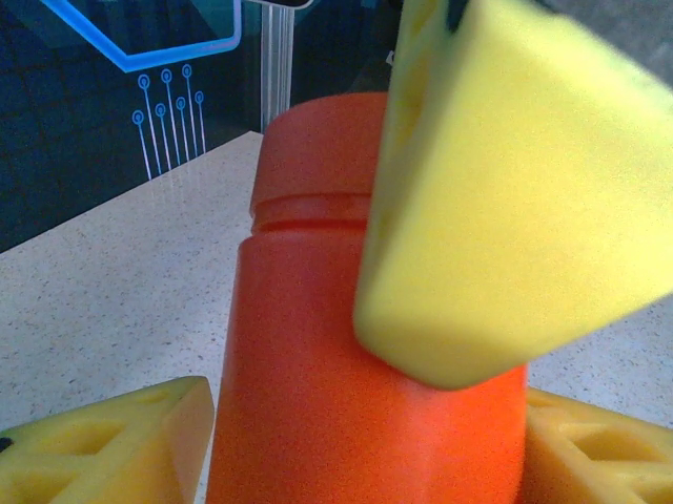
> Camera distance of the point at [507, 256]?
3.8 centimeters
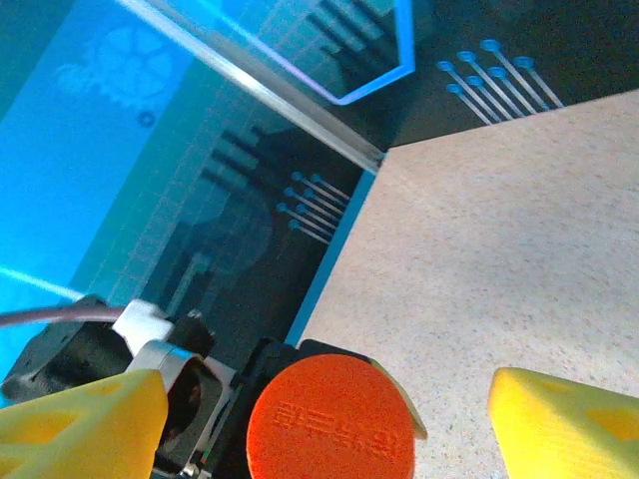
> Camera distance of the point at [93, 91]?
65.4 centimeters
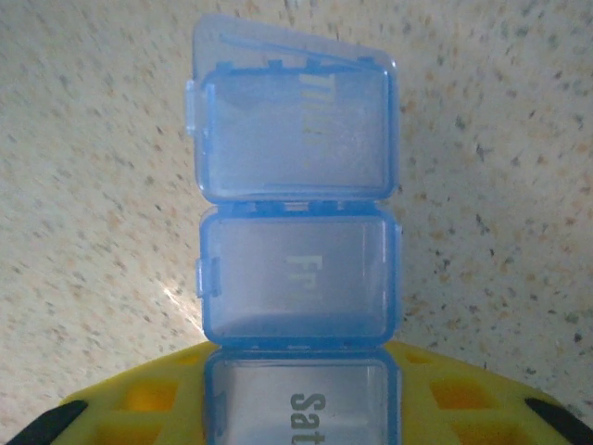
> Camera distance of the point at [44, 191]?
17.0 centimeters
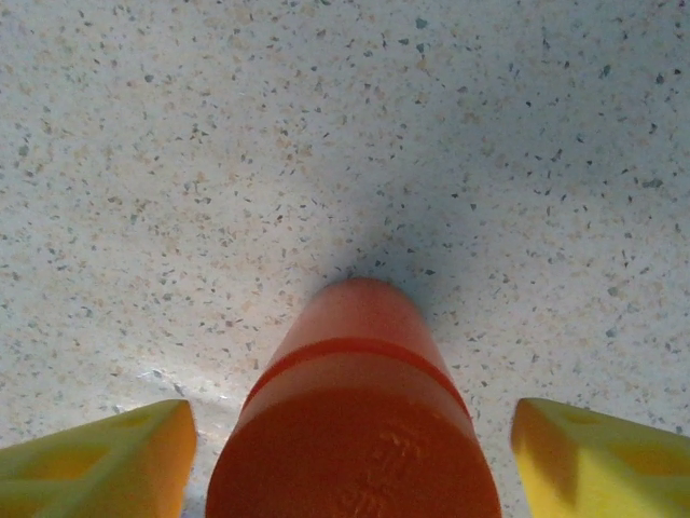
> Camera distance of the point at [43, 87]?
17.3 centimeters
